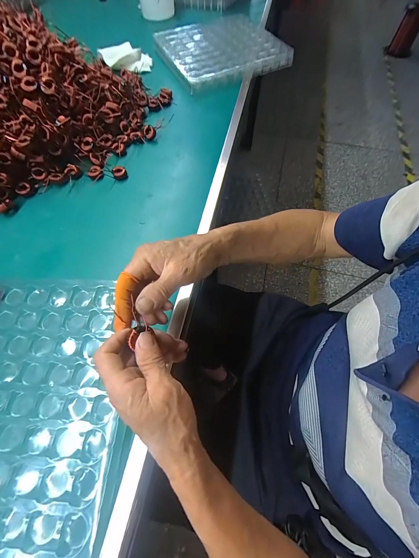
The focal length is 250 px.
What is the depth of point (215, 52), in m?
0.655
